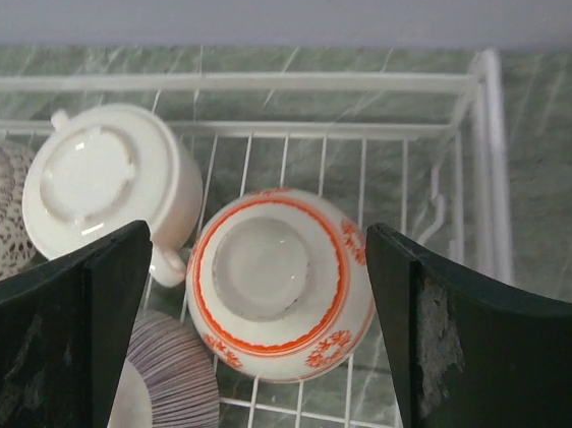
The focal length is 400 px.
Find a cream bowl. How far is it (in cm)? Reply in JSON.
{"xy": [280, 298], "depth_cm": 18.4}
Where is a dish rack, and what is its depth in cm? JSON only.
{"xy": [452, 158], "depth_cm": 30.0}
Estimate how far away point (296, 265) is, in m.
0.187
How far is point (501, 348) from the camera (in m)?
0.063
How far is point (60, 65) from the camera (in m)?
0.405
